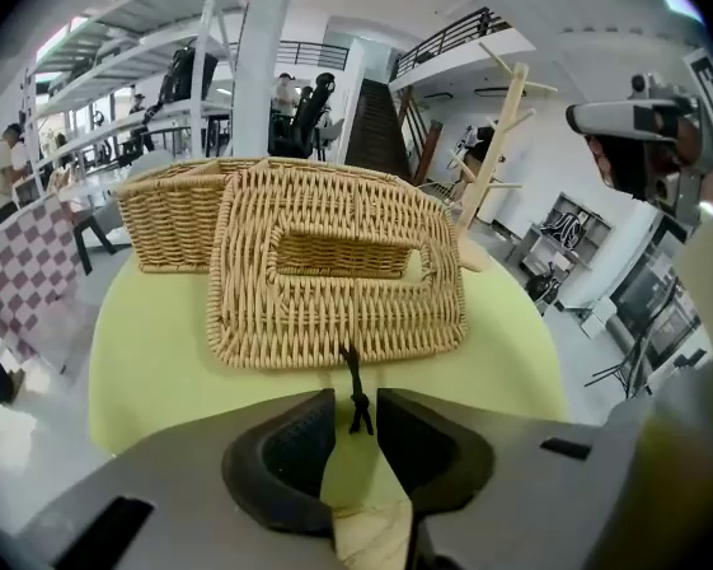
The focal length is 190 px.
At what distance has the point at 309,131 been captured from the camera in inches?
59.36

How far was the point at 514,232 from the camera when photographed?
258.2 cm

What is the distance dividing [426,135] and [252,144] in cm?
338.0

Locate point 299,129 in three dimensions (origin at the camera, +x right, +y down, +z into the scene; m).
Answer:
(-0.497, -1.386, 1.409)

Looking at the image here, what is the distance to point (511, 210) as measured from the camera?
2.59 meters

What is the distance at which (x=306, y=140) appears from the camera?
5.002ft

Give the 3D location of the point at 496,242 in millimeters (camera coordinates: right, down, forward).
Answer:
(1882, -593, 2246)

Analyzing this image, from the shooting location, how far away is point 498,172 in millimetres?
2728

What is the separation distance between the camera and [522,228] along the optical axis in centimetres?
242.7

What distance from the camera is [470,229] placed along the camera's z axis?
7.122ft

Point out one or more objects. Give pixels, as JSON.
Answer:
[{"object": "lid", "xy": [334, 275]}]

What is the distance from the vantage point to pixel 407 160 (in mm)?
3537
